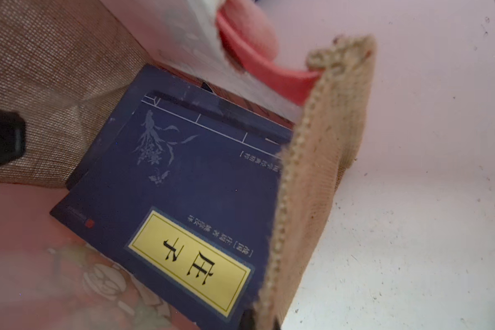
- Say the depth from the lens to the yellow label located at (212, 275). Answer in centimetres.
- 20.0 cm.
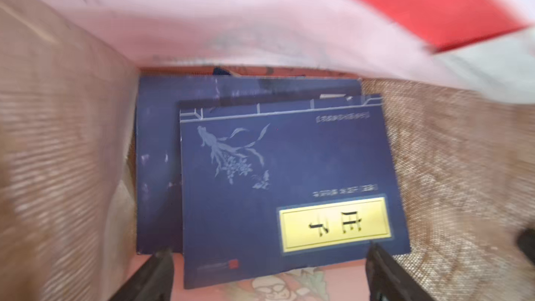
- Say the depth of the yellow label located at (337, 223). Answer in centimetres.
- 21.1 cm.
